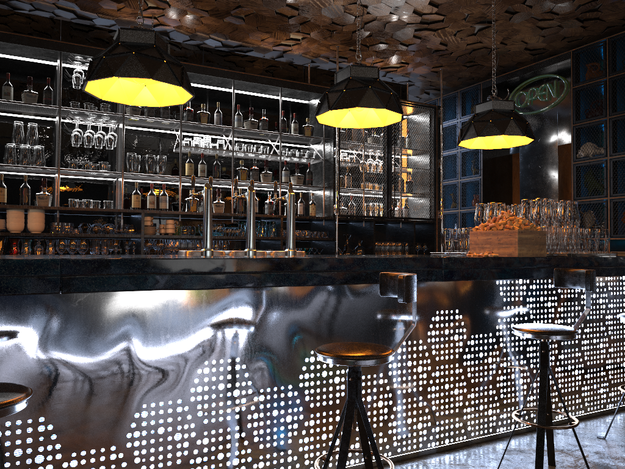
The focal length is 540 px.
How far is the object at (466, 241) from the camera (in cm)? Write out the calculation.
Edges: (466, 227), (463, 252)
Actual size ≈ 19.3 cm
Apparent size = √((466 - 463)² + (252 - 227)²) = 25 px
Distance from the camera = focal length · actual size / apparent size = 540 · 19.3 / 25 = 416.9 cm
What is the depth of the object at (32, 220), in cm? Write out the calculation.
Edges: (6, 221), (45, 221)
Actual size ≈ 34.8 cm
Apparent size = 45 - 6 = 39 px
Distance from the camera = focal length · actual size / apparent size = 540 · 34.8 / 39 = 481.8 cm
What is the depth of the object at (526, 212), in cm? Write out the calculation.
Edges: (530, 199), (530, 221)
Actual size ≈ 16.7 cm
Apparent size = 221 - 199 = 22 px
Distance from the camera = focal length · actual size / apparent size = 540 · 16.7 / 22 = 409.9 cm
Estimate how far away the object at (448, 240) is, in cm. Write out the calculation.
Edges: (447, 228), (446, 252)
Actual size ≈ 19.3 cm
Apparent size = √((447 - 446)² + (252 - 228)²) = 24 px
Distance from the camera = focal length · actual size / apparent size = 540 · 19.3 / 24 = 434.2 cm
